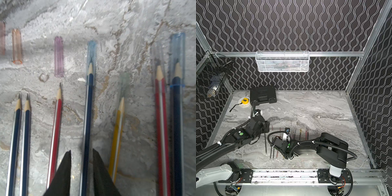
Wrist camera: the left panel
Where's the pencils at pixel x=25, y=144 relative to the claw, left or right? Left
How far must I push the gripper forward so the fingertips line up with the pencils at pixel x=25, y=144? ~1.0 in
Is the gripper's aim off the blue cap at pixel x=91, y=51 by no more than 1 in? No
How far forward until the jaws are level with the blue cap at pixel x=91, y=51? ~2.9 in
Before approaching the dark pencil at pixel x=88, y=110, how far must I move horizontally and vertically to be lined up? Right: 0.2 in; up: 1.0 in
Distance from the jaw tips to the dark pencil at pixel x=88, y=110 along the approach axis? ~1.2 in
